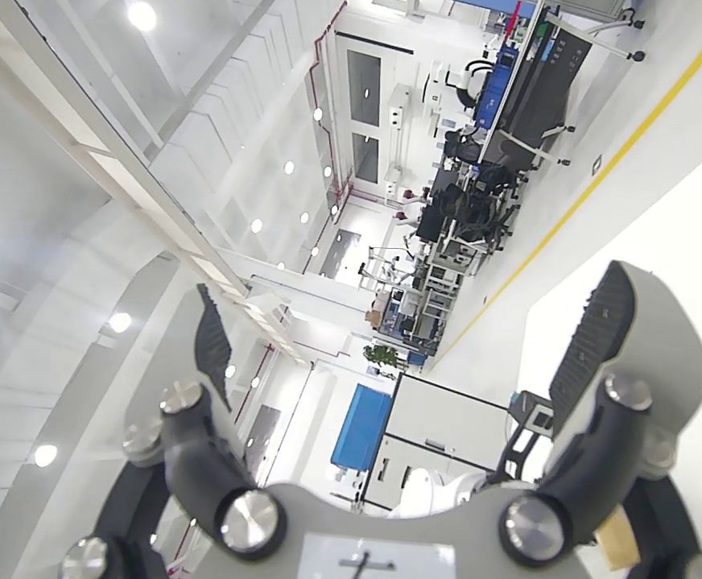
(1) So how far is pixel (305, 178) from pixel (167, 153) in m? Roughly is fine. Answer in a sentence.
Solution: Pixel (305, 178) and pixel (167, 153) are 3.0 meters apart.
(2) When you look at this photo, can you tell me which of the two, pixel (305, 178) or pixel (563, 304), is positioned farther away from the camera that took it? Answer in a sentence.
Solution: Of the two, pixel (305, 178) and pixel (563, 304), the farther is pixel (305, 178).
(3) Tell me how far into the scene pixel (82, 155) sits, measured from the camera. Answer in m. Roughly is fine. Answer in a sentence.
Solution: The camera's distance to pixel (82, 155) comes out to 3.1 meters.
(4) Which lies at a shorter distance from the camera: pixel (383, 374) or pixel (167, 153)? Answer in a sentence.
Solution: Between pixel (383, 374) and pixel (167, 153), the one more in the foreground is pixel (167, 153).
